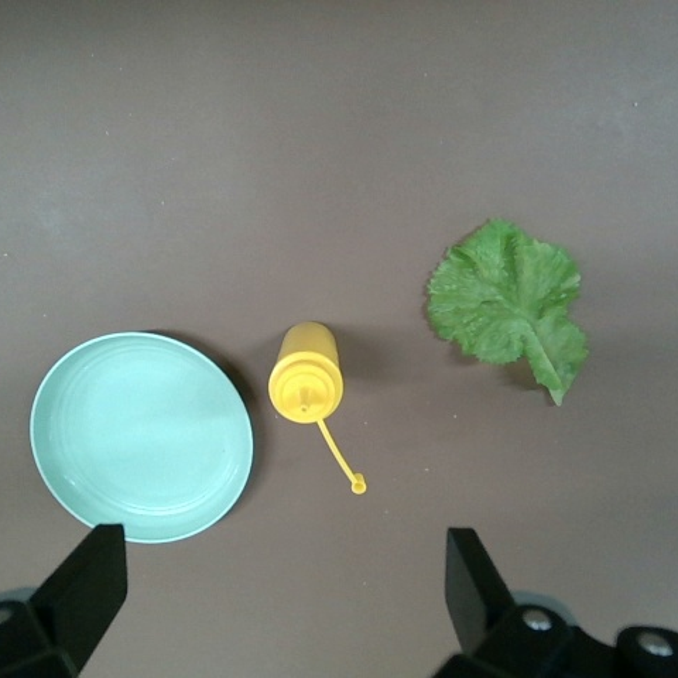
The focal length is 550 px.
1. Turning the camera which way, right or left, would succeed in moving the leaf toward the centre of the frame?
right
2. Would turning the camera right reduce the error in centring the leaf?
yes
